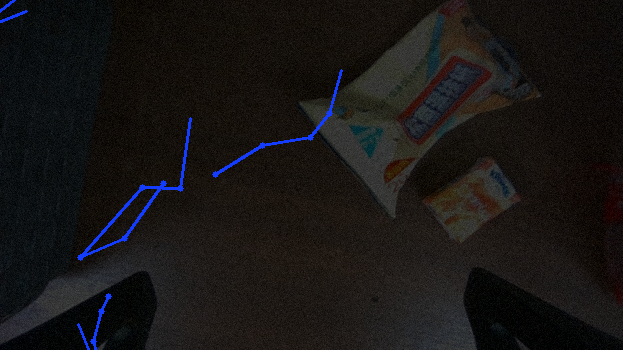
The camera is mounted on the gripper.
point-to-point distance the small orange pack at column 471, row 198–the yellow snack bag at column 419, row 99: 10.7 centimeters
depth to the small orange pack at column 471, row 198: 29.8 centimeters
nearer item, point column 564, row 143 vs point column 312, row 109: point column 312, row 109
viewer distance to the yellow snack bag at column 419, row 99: 28.9 centimeters
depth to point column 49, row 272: 30.1 centimeters
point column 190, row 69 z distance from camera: 32.9 centimeters
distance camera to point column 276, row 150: 33.2 centimeters
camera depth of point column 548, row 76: 32.2 centimeters
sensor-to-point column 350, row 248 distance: 33.6 centimeters
